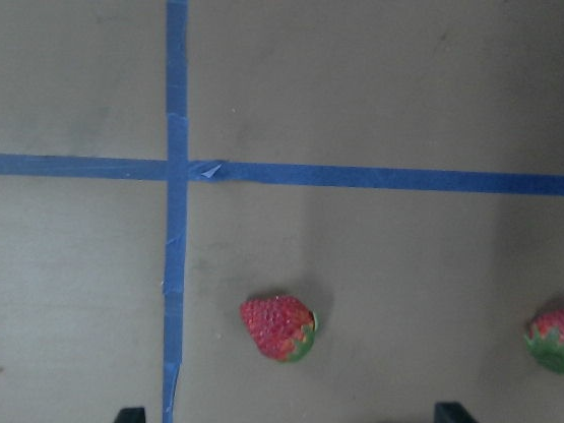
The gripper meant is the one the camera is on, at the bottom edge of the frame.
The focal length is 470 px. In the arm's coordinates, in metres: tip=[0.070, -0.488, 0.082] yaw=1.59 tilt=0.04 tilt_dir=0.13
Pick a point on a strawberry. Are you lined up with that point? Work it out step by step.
Strawberry: at (283, 327)
Spot straight below the gripper: (278, 351)
Error right in the image: about 0.002 m
Error up in the image: about 0.011 m
Image right, in the arm's axes = (cos(yaw), sin(yaw)) = (cos(1.59), sin(1.59)) = (-0.019, 1.000)
Image up, in the arm's axes = (-sin(yaw), cos(yaw)) = (-1.000, -0.019)
Move = error right * image right + error up * image up = 0.002 * (-0.019, 1.000) + 0.011 * (-1.000, -0.019) = (-0.011, 0.002) m
Target = tip + move = (0.070, -0.488) + (-0.011, 0.002) = (0.059, -0.486) m
Length of the move = sqrt((-0.011)^2 + 0.002^2) = 0.011 m
Lined up (within 0.02 m)? 0.011 < 0.02, so yes
